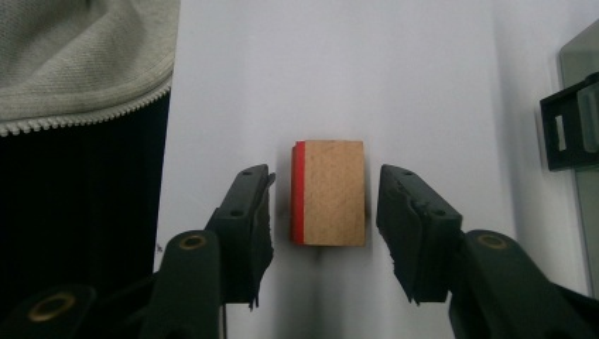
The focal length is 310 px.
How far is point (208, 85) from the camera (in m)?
0.130
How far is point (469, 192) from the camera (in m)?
0.114
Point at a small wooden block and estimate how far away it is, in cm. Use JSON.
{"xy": [327, 167], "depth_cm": 10.4}
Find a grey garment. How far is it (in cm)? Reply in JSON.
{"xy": [88, 50], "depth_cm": 15.1}
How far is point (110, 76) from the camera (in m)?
0.159
